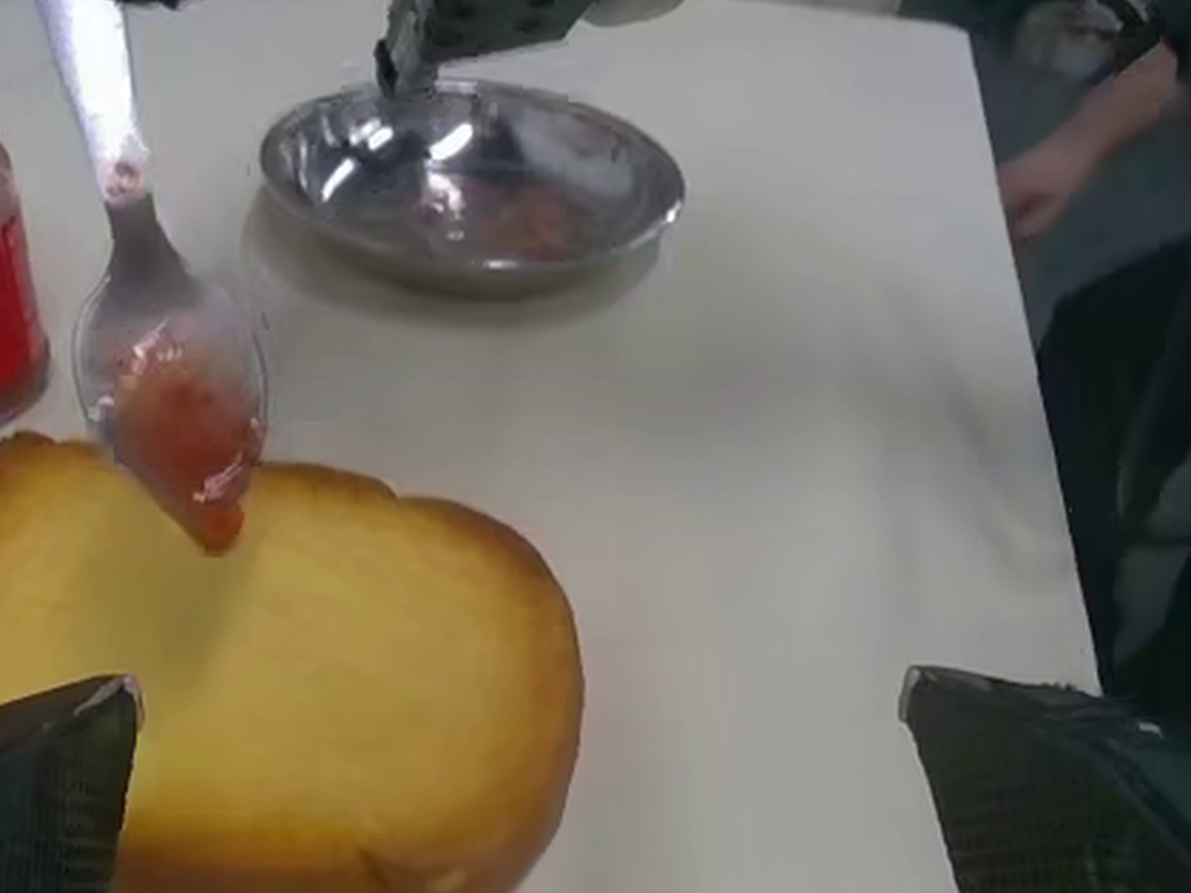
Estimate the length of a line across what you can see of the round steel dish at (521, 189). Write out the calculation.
Real span ≈ 13.3 cm
Endpoints: (268, 189), (683, 189)
Span in pixels = 683 - 268 = 415 px
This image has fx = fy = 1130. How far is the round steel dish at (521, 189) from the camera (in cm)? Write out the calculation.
Depth = focal length * real span / span in pixels = 1130 * 13.3 / 415 = 36.2 cm
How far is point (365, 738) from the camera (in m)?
0.202
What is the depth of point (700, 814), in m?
0.216
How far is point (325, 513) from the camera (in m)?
0.244
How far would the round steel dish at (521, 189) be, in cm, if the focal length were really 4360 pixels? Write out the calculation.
Depth = focal length * real span / span in pixels = 4360 * 13.3 / 415 = 139.7 cm
